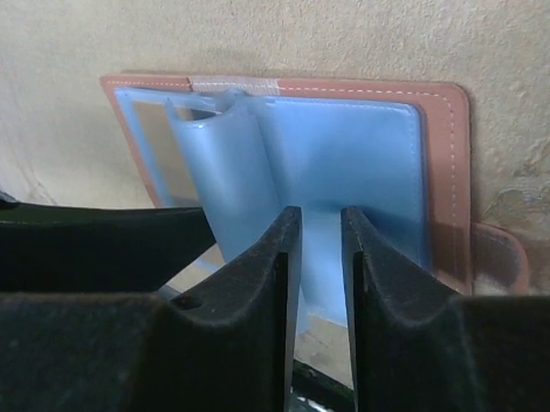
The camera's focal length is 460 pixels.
- how far forward along the gripper's pointing direction is the card holder at pixel 261,155 relative to the finger tips
I need it in mm. No need to be exact. Don't use digits.
- Nineteen millimetres.
- Is the card holder at pixel 261,155 on the gripper's right or left side?
- Left.
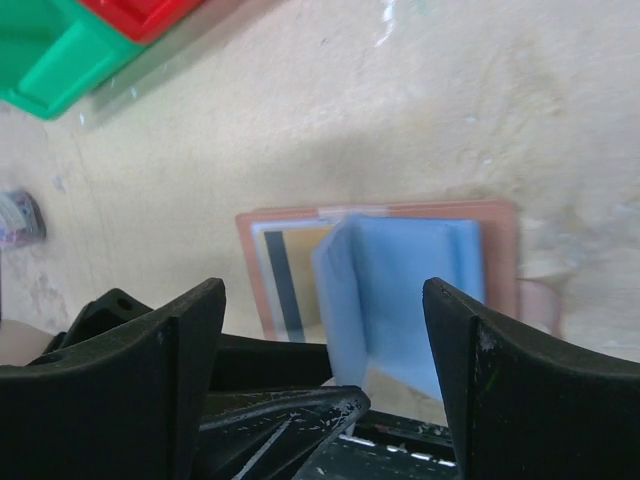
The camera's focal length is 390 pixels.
- how far forward along the gripper's pointing direction is the green bin at pixel 58,50 relative to the finger tips
I need it in mm. No need to be exact. Don't use digits.
- One hundred forty-four millimetres.
- Is the green bin at pixel 58,50 on the gripper's right or left side?
- Left.
